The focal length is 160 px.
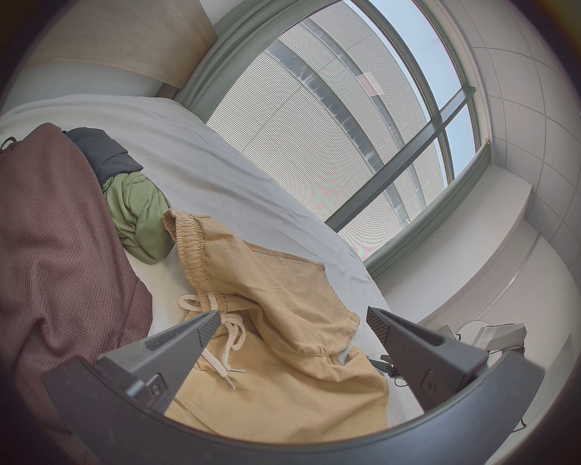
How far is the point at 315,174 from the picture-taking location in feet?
4.111

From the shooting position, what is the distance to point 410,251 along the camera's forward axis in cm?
172.7

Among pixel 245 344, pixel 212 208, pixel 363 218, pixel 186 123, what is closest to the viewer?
pixel 245 344

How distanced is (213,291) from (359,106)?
1.476 metres

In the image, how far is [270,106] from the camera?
891 mm

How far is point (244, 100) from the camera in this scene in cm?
83.1

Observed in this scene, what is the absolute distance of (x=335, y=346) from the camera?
0.851 ft

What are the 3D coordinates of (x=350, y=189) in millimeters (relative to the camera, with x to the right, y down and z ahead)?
(565, -410, 1392)

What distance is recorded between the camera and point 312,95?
886 millimetres

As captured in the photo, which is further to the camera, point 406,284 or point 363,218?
point 406,284

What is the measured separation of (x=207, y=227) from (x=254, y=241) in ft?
0.621

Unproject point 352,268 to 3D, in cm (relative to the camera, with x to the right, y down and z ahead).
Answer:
(37.1, 21.3, 89.1)

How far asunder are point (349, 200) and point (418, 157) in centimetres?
87.8

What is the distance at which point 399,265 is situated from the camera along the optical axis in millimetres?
1809

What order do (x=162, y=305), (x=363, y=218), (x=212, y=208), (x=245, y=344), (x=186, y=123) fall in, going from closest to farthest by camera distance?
(x=162, y=305) → (x=245, y=344) → (x=212, y=208) → (x=186, y=123) → (x=363, y=218)

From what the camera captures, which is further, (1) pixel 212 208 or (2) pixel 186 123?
(2) pixel 186 123

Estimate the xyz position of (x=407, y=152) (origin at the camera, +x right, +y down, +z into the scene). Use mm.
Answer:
(1110, -760, 1164)

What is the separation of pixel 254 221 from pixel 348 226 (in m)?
1.270

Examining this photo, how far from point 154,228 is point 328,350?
31.9 cm

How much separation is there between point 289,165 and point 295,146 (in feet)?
0.515

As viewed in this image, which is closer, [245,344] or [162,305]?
[162,305]

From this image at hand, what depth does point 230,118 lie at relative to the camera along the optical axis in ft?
2.883

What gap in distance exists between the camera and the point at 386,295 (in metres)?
1.762
